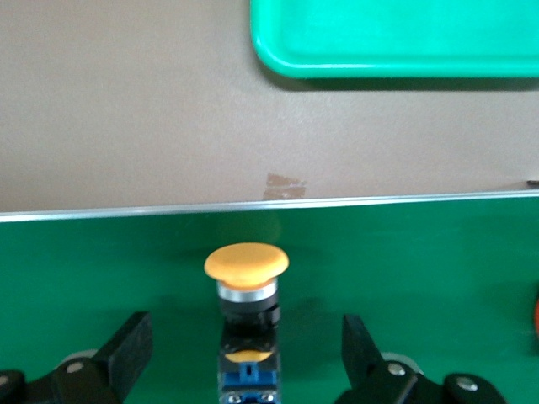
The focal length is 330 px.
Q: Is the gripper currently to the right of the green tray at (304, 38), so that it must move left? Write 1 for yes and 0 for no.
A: 0
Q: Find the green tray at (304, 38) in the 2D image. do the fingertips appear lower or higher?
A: The fingertips are lower in the 2D image.
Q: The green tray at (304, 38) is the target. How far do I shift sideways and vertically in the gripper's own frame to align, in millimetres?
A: Go 35 millimetres right and 168 millimetres up.
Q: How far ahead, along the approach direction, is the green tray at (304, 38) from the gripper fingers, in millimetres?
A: The green tray at (304, 38): 85 millimetres.
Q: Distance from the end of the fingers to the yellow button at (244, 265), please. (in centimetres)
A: Roughly 3.5 centimetres.
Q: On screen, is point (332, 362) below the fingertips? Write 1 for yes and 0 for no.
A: 1.
